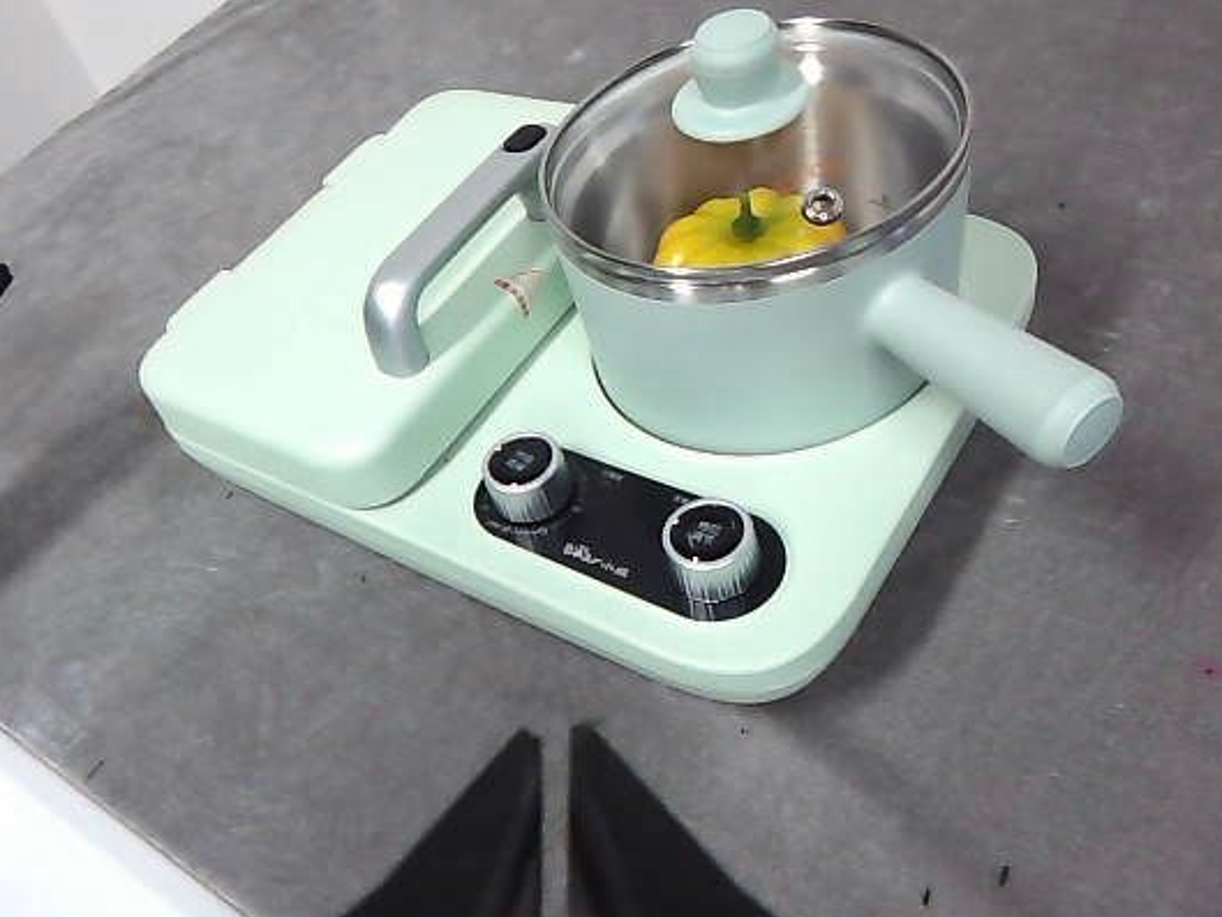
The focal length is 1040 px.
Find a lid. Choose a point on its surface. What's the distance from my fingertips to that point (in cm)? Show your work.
Where the fingertips would meet: at (558, 764), depth ~ 12.3 cm
Lid: at (775, 107), depth ~ 36.1 cm
Ahead = object depth - fingertip depth = 36.1 - 12.3 = 23.8 cm
Right of the fingertips ~ 7.7 cm
Down from the fingertips ~ -17.0 cm
Straight-line distance = sqrt(ahead**2 + right**2 + down**2) = sqrt(23.8**2 + 7.7**2 + (-17.0)**2) = 30.2 cm
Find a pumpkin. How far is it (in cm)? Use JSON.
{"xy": [744, 234], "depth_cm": 39.8}
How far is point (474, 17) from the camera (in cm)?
83.0
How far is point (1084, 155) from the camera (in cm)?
55.0
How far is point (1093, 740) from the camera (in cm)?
36.3
